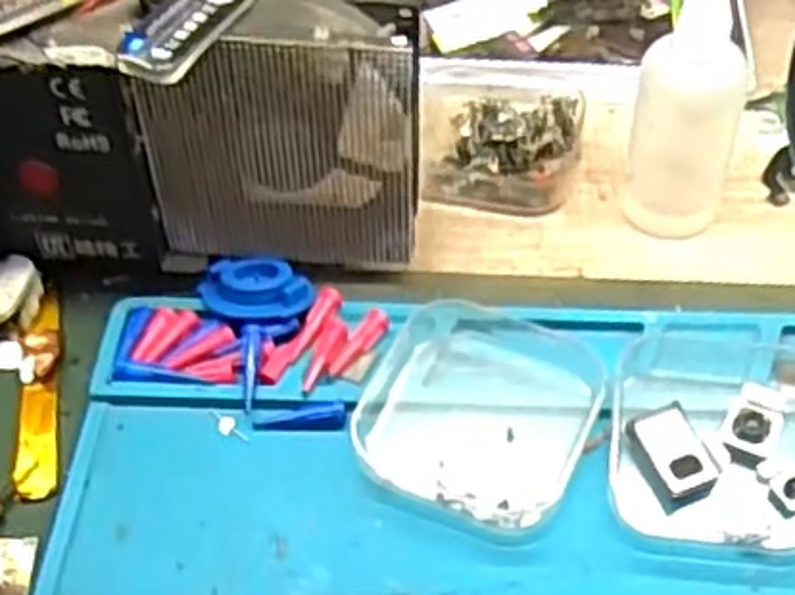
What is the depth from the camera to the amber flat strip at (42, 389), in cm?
33.6
